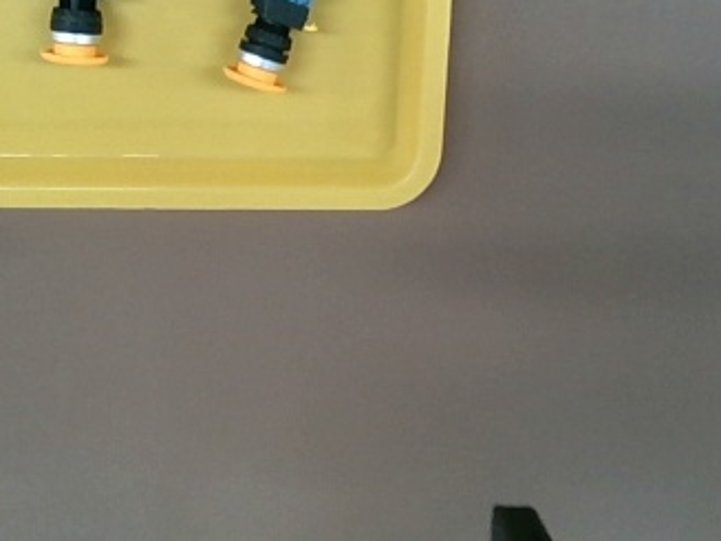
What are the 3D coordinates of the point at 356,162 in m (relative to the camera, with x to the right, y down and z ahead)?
(-0.003, -0.068, 0.535)

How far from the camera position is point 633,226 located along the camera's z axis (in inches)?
22.23

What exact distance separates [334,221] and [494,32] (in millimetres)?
154

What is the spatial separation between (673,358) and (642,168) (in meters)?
0.141

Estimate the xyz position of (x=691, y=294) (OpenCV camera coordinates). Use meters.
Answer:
(0.220, 0.015, 0.586)

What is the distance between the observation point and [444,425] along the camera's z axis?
0.614 meters

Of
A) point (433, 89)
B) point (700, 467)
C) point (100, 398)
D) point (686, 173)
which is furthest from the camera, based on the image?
point (700, 467)

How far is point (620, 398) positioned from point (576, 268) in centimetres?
10.7

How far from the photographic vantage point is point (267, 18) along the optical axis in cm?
46.9

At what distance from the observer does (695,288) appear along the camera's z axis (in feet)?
1.918

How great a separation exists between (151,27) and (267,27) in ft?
0.247

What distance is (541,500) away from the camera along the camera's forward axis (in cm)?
64.5

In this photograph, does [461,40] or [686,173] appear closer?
[461,40]

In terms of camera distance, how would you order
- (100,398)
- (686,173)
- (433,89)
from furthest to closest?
(100,398) → (686,173) → (433,89)

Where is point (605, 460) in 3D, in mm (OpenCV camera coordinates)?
(175, 135, 634)

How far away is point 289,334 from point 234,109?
0.157 metres

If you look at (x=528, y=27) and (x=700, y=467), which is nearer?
(x=528, y=27)

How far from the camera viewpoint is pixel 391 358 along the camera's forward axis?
1.937ft

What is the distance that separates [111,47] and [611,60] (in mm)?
303

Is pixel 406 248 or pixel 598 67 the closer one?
pixel 598 67

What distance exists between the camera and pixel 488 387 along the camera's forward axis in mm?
604

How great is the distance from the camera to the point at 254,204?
0.518 meters

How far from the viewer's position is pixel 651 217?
56.3cm
